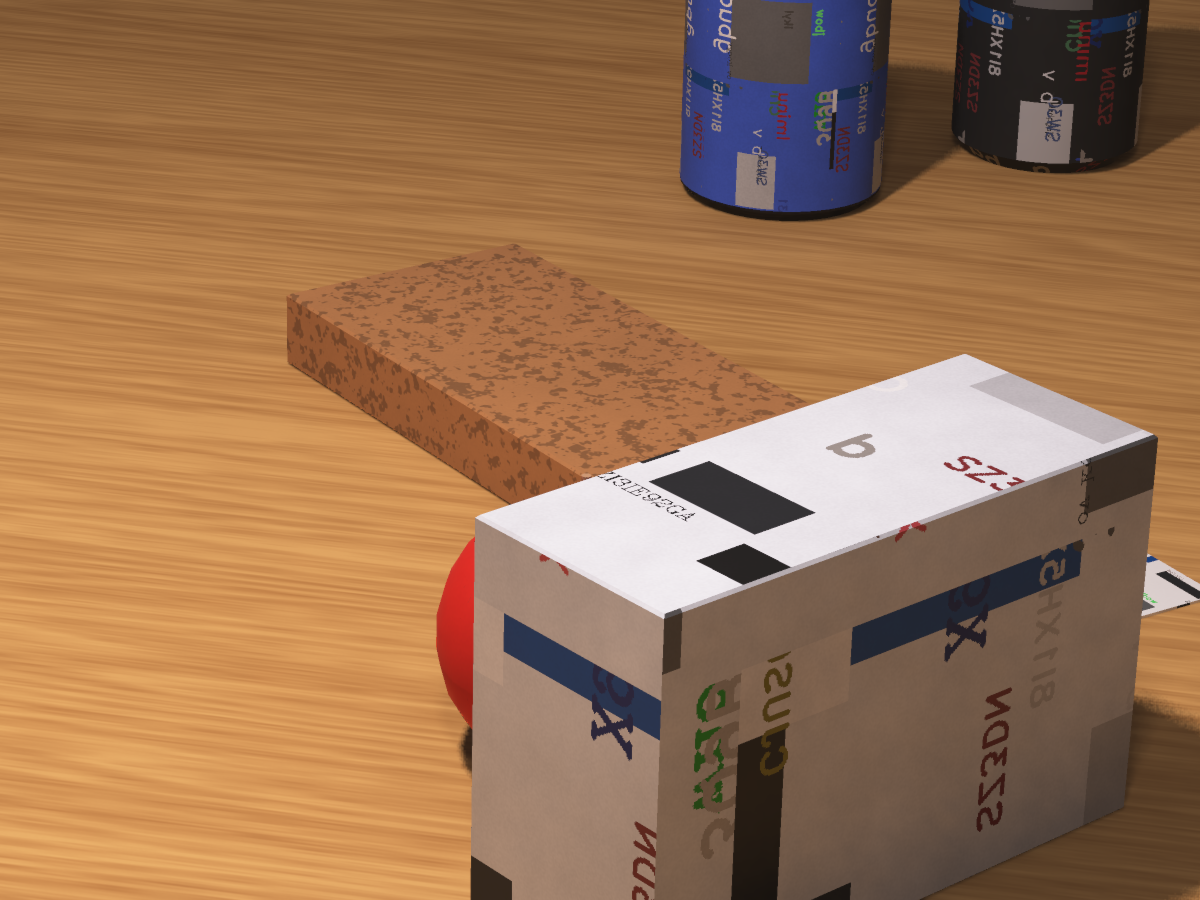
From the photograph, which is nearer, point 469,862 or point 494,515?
point 494,515

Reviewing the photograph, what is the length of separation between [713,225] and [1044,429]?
436mm

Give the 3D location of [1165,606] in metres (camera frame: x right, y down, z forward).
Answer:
(0.161, 0.045, 1.066)

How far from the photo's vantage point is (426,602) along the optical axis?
3.475 feet

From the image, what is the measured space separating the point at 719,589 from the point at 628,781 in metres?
0.050

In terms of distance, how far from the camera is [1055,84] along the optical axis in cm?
138.1

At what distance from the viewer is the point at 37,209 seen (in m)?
1.340

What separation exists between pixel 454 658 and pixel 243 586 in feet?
0.443

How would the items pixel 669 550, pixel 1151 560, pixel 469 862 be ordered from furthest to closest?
pixel 1151 560
pixel 469 862
pixel 669 550

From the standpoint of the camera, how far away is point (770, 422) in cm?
91.8

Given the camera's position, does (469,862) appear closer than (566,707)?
No

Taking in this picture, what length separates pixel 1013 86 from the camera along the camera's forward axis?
1.386 m

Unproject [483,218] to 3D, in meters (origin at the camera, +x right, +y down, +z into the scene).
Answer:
(-0.042, -0.083, 1.342)

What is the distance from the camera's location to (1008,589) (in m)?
0.898

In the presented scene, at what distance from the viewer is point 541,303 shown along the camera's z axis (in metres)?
1.203

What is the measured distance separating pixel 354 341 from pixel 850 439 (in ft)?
0.988

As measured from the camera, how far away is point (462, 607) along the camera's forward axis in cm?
94.5
